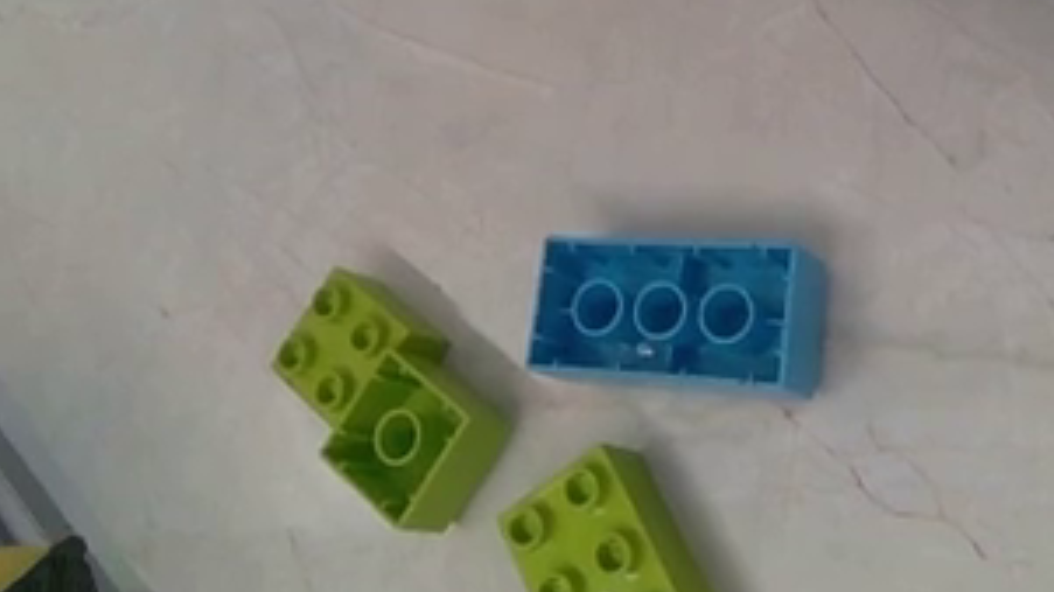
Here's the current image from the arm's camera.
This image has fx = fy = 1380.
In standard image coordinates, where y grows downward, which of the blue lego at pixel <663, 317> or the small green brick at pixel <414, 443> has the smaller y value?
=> The blue lego.
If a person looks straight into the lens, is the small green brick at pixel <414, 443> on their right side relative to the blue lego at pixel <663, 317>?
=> Yes.
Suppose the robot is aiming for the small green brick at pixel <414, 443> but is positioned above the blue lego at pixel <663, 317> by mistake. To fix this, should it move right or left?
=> Left.
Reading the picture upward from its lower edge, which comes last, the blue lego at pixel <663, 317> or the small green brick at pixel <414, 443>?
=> The blue lego.
